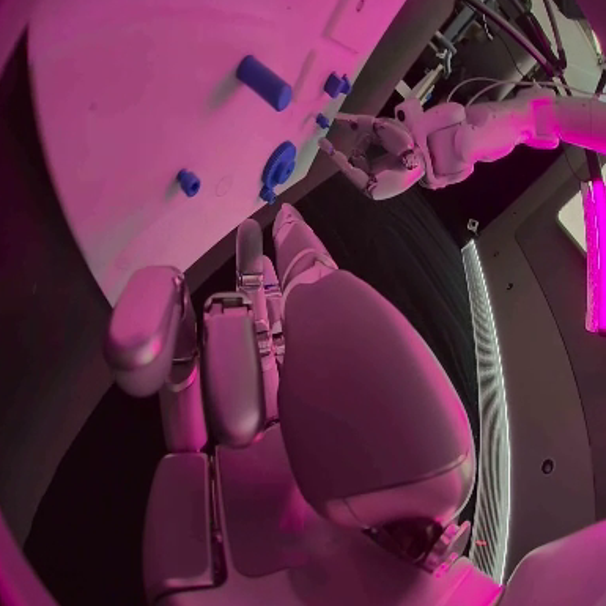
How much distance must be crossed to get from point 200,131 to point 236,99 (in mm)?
34

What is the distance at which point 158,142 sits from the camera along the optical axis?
98mm

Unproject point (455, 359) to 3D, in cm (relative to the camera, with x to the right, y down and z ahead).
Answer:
(113.0, 35.4, 130.6)

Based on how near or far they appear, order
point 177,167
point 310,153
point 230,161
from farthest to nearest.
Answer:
point 310,153 > point 230,161 > point 177,167

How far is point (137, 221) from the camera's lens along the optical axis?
124 mm

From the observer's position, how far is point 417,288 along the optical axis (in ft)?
4.391

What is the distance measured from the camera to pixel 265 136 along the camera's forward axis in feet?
0.667

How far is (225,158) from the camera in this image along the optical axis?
17.0 cm

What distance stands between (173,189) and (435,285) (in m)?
1.785

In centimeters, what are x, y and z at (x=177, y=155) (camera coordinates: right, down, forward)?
(-8.8, -8.0, 11.8)

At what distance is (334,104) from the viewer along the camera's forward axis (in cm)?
28.8

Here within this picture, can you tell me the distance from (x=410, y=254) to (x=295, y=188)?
128.4 cm

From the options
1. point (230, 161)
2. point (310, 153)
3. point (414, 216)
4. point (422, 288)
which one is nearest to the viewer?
point (230, 161)

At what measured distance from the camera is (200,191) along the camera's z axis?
0.171 m

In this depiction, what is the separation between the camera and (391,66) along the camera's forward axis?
348 mm

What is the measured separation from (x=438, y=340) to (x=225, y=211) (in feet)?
4.849

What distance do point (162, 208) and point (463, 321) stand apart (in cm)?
211.7

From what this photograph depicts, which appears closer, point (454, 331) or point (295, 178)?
point (295, 178)

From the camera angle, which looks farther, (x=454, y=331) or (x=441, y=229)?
(x=441, y=229)

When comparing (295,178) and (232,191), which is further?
(295,178)

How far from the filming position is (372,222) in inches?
51.89

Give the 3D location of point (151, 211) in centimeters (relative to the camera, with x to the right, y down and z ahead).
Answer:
(-11.5, -5.3, 13.2)

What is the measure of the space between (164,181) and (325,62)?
0.631 feet
